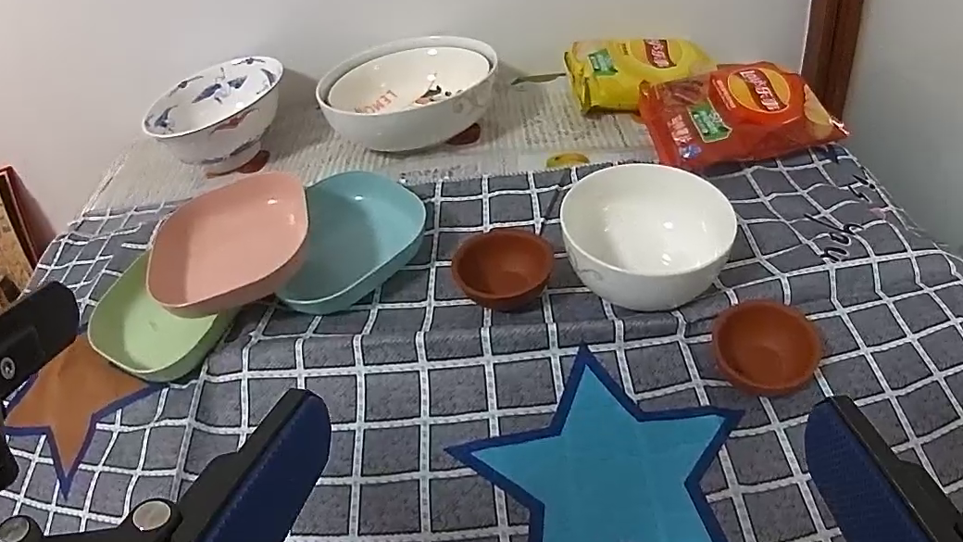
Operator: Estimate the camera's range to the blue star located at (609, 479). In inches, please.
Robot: 11.8 inches
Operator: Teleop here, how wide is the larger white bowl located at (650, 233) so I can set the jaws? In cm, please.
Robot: 11.8 centimetres
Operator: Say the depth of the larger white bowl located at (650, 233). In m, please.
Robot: 0.428 metres
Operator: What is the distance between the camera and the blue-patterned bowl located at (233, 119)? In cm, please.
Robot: 50.2 centimetres
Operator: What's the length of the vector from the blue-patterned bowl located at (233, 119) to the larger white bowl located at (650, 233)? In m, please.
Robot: 0.424 metres
